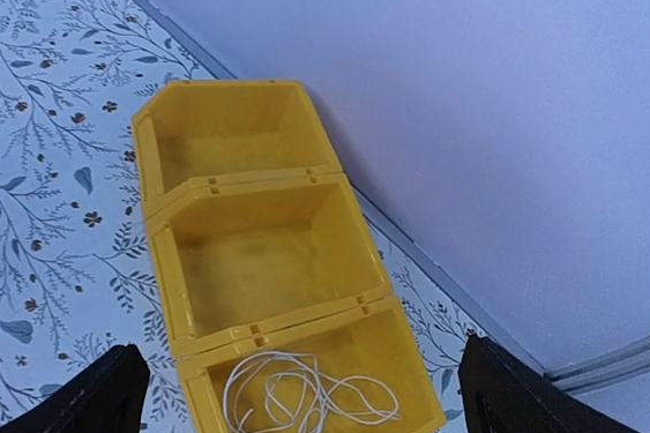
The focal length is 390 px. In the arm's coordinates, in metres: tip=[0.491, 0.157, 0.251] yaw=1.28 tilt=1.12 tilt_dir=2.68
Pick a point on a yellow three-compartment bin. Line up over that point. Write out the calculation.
Yellow three-compartment bin: pixel (267, 261)
Spot straight below the gripper: (208, 401)
Error right in the picture ≈ 0.051 m
Error up in the picture ≈ 0.136 m
Picture right, in the arm's axes = (cos(yaw), sin(yaw)) = (cos(1.28), sin(1.28)) = (0.287, 0.958)
Picture up, in the arm's axes = (-sin(yaw), cos(yaw)) = (-0.958, 0.287)
Move = error right · picture right + error up · picture up = 0.051 · (0.287, 0.958) + 0.136 · (-0.958, 0.287) = (-0.116, 0.088) m
New position = tip + move = (0.491, 0.157) + (-0.116, 0.088) = (0.375, 0.245) m
Distance to move = √((-0.116)² + 0.088²) = 0.146 m
Lined up before moving (within 0.02 m)? 0.146 ≥ 0.02, so no
